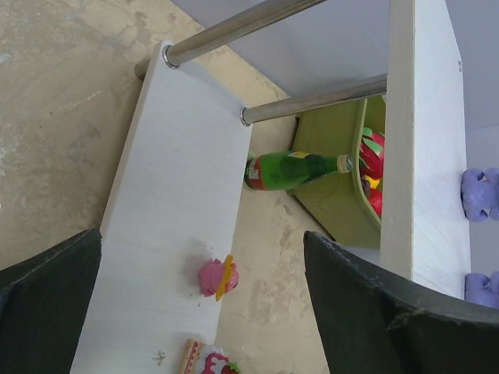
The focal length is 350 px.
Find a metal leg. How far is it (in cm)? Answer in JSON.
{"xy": [372, 86], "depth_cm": 40.1}
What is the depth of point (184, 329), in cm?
42.2
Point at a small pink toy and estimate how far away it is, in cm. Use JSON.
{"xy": [218, 276], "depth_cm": 42.0}
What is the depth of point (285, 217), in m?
0.732
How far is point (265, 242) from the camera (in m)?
0.674
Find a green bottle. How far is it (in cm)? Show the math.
Location: (276, 171)
Opposite edges: (297, 152), (299, 184)
Apparent size = √((299 - 297)² + (184 - 152)²) = 32 px
Physical size ≈ 5.4 cm
Depth = focal length · physical size / apparent size = 350 · 5.4 / 32 = 59.1 cm
